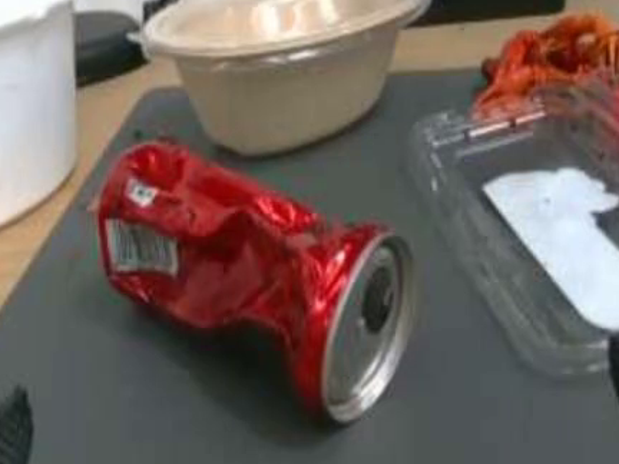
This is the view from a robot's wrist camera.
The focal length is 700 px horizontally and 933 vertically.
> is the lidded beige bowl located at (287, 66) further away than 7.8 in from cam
Yes.
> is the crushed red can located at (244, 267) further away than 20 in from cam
No.
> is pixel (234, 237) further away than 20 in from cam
No.
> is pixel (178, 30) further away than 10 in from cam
Yes.
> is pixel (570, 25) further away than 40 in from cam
No.
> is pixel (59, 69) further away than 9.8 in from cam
Yes.
